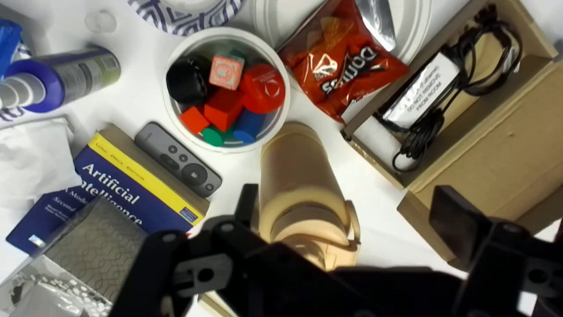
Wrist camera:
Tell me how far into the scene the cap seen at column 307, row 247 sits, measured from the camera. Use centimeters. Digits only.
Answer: 25.4
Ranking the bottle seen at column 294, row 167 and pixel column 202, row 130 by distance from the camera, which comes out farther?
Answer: pixel column 202, row 130
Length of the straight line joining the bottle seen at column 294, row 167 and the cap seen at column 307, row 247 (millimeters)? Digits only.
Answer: 103
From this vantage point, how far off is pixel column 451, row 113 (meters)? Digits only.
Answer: 0.473
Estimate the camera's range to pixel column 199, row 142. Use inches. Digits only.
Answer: 16.4
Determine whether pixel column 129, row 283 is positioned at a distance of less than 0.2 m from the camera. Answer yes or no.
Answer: Yes
